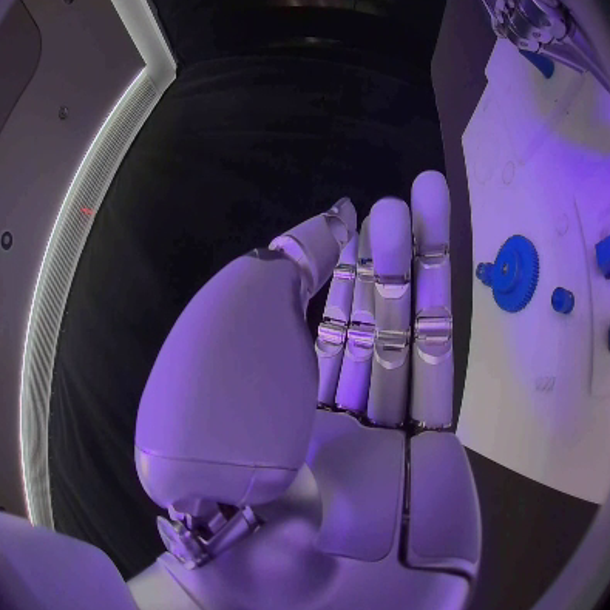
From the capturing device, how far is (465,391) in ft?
0.707

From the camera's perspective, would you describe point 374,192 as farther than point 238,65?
No

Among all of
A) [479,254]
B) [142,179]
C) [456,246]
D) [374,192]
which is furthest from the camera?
[142,179]

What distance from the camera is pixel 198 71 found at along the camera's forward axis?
0.925m

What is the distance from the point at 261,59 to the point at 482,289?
4.391 feet

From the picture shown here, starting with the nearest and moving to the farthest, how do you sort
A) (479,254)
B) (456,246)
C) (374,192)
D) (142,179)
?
1. (479,254)
2. (456,246)
3. (374,192)
4. (142,179)

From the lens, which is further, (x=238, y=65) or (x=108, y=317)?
(x=238, y=65)

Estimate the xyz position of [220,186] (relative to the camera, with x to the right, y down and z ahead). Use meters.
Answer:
(-0.324, -0.363, 0.717)

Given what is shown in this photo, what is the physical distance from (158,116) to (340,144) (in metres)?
1.155

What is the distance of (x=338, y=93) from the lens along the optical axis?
733 millimetres

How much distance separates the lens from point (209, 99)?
83.8 cm

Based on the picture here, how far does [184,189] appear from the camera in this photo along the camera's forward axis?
742 mm

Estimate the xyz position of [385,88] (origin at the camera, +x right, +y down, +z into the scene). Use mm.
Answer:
(377, -771, 716)

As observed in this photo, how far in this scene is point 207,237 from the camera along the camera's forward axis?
0.687 m

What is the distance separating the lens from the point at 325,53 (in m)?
0.797

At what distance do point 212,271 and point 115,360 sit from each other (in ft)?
1.867

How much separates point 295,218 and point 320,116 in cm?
40.2

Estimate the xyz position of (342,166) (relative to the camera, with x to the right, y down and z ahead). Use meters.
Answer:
(0.133, -0.387, 0.669)

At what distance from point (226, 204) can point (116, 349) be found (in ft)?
2.229

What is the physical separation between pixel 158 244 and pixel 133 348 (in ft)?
1.148

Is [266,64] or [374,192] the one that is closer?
[374,192]

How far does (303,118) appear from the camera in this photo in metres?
0.726

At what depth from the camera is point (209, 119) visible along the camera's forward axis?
2.636 feet
